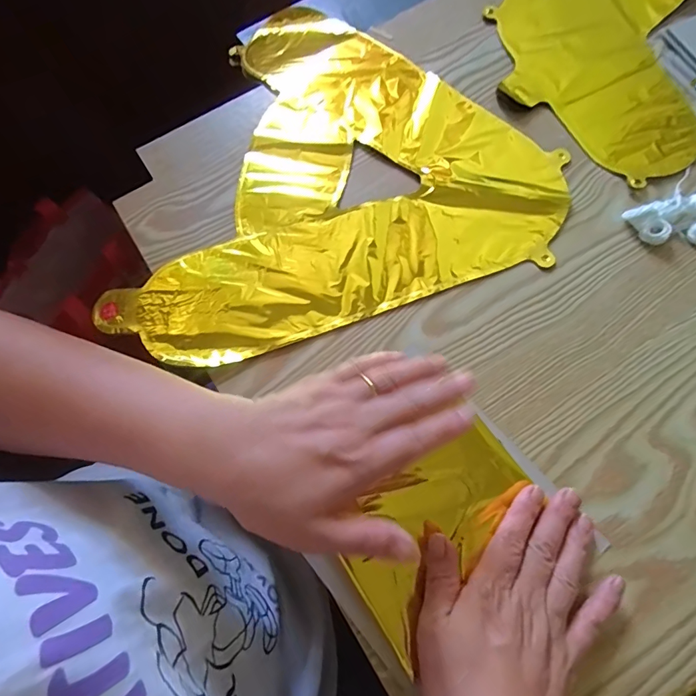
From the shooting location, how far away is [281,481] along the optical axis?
222 millimetres

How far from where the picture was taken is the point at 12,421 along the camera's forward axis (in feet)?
0.797

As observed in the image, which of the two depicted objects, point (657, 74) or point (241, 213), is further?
point (657, 74)

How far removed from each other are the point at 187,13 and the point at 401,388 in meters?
0.893

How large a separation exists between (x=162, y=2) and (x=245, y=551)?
2.709ft

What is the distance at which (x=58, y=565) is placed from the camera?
196 millimetres

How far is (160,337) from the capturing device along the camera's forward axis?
35.3 centimetres

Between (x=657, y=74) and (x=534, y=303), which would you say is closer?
(x=534, y=303)

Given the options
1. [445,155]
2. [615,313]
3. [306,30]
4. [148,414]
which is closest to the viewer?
[148,414]

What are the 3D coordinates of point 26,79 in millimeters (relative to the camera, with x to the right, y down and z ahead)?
(-483, -404, 652)

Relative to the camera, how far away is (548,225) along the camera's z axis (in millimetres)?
381

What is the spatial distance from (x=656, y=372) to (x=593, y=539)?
0.138 meters

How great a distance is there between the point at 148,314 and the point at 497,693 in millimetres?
342

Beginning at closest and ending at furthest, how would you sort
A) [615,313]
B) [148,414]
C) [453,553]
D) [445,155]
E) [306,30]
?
[148,414]
[453,553]
[615,313]
[445,155]
[306,30]

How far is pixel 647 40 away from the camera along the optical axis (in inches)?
17.61

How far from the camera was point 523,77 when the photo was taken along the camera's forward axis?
0.431 metres

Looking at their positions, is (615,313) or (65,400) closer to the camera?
(65,400)

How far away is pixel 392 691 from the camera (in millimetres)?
280

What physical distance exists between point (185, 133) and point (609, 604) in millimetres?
507

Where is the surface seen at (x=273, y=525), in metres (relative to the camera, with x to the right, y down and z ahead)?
(-0.038, 0.092, 0.227)

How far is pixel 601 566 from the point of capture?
0.301 m

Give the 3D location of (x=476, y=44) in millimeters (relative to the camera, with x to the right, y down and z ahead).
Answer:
(132, -313, 452)

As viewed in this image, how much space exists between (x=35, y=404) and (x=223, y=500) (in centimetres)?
12.1
